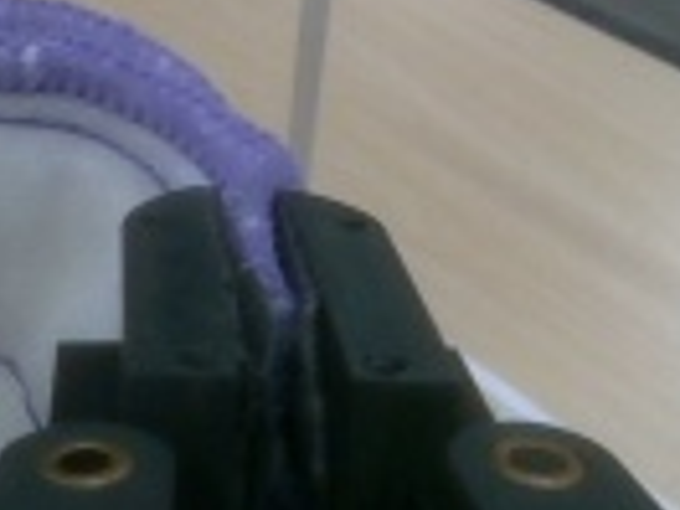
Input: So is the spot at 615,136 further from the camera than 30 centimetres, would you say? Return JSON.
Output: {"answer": true}
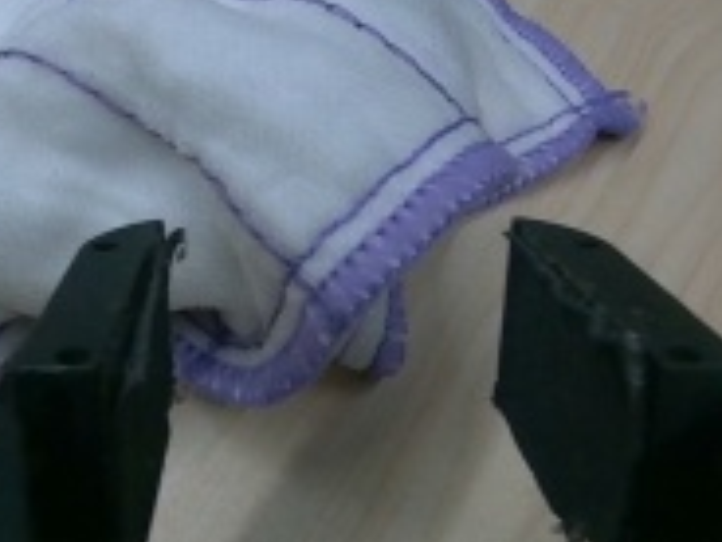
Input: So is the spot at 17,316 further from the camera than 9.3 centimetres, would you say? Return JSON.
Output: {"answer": true}
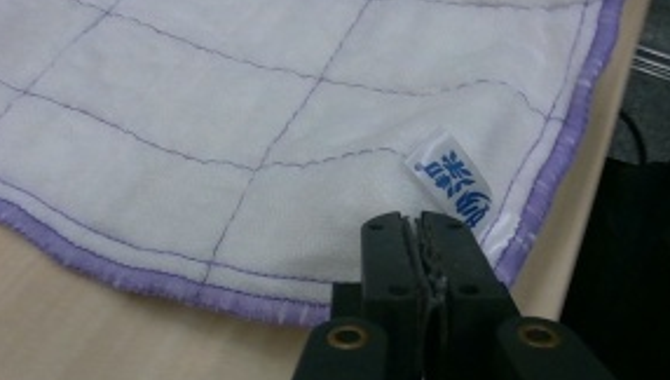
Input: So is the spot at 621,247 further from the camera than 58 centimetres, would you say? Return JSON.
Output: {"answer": false}
